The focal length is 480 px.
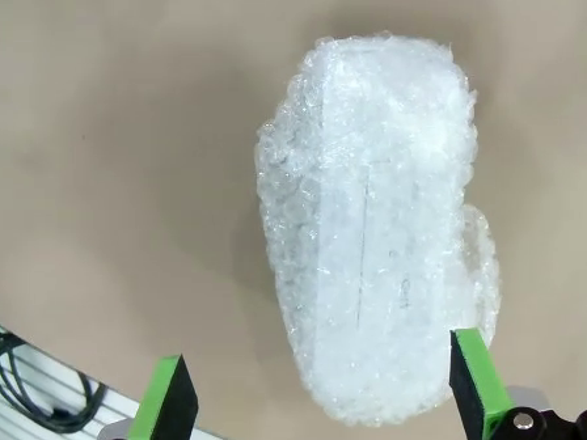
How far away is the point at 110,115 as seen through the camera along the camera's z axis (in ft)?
0.76

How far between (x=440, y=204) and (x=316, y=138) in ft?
0.16

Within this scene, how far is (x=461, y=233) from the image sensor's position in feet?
0.53

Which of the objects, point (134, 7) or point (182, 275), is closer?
point (134, 7)

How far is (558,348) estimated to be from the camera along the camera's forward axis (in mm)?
260

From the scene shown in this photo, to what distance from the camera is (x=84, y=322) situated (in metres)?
0.27

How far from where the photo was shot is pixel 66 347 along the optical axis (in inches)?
11.06

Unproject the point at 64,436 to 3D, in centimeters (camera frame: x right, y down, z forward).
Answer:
(-28.1, 26.4, 49.5)

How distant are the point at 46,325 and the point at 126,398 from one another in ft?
0.73

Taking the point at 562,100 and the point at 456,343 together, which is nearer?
the point at 456,343

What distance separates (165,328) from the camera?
269 millimetres

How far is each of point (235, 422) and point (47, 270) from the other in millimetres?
153

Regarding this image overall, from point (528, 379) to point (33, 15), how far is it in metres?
0.36

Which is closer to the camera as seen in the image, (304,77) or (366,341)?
(304,77)

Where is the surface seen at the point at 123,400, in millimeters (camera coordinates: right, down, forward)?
(-182, 192, 463)

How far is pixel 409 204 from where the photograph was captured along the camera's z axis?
0.510ft

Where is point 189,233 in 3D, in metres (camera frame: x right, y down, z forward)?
(-0.055, 0.007, 0.249)

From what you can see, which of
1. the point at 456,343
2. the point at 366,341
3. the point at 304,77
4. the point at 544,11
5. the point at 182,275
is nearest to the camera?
the point at 456,343

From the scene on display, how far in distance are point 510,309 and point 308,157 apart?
0.17 metres

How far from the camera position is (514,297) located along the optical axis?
250mm

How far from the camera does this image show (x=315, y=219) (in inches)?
6.40

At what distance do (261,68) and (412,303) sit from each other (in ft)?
0.42

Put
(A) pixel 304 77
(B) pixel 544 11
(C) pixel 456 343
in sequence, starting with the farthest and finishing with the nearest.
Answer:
1. (B) pixel 544 11
2. (A) pixel 304 77
3. (C) pixel 456 343
